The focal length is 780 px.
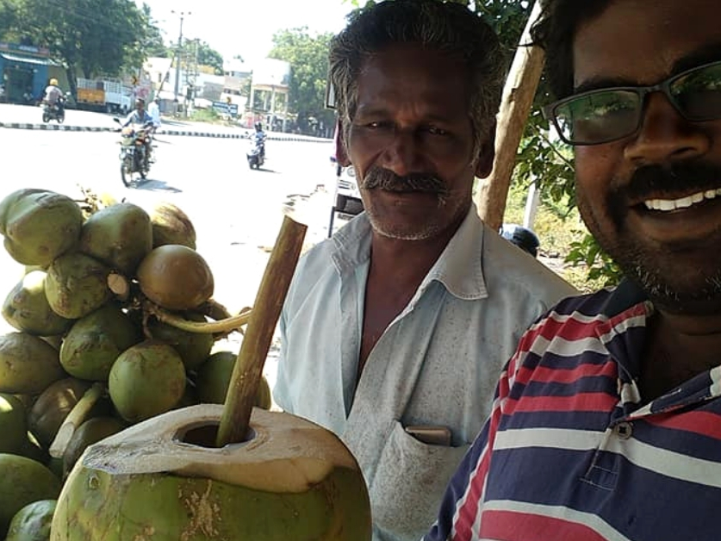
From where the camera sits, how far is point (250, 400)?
1005 mm

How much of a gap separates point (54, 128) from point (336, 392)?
74.6ft

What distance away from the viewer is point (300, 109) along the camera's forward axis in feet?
180

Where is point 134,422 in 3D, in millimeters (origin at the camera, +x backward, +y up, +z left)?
(-2190, -417, 616)

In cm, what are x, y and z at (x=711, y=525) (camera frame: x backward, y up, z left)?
(-91, -31, -42)

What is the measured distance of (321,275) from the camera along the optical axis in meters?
2.14

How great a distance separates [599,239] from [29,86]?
3610cm

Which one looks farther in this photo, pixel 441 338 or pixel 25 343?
pixel 25 343

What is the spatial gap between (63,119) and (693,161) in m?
25.1

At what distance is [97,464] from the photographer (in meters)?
0.98

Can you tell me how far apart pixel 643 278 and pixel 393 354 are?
0.75 metres

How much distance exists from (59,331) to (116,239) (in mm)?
393

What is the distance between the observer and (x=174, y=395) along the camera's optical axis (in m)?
2.18

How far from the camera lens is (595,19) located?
1.24 meters

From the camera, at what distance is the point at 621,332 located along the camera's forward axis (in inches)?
49.0

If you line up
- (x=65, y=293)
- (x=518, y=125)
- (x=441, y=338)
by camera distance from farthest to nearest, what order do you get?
(x=518, y=125)
(x=65, y=293)
(x=441, y=338)

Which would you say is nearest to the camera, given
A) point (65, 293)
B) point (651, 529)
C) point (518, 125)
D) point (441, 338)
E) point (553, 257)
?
point (651, 529)

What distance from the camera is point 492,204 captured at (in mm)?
3014

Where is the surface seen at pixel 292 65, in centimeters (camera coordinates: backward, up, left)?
(-5723, 1485, 490)

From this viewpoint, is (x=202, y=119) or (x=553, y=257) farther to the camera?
(x=202, y=119)

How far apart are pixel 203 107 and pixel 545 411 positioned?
5468 centimetres

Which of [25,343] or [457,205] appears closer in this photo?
[457,205]

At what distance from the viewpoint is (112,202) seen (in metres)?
2.61
